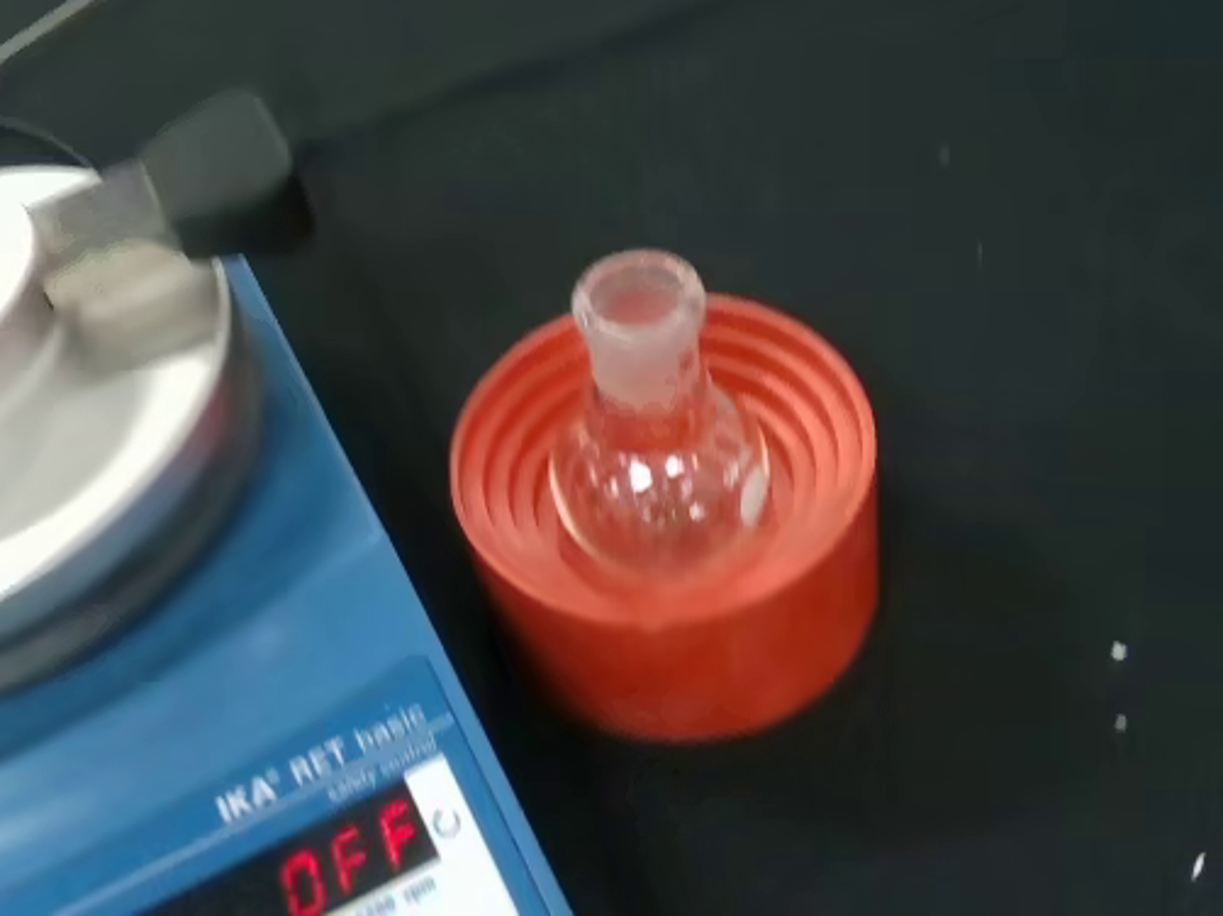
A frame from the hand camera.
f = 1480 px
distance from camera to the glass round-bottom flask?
31.6 centimeters

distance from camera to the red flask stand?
30.5 centimeters

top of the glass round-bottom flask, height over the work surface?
9.5 centimeters

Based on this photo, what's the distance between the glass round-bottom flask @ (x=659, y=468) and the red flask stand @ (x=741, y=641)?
3.9 centimeters

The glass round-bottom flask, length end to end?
6.8 centimeters

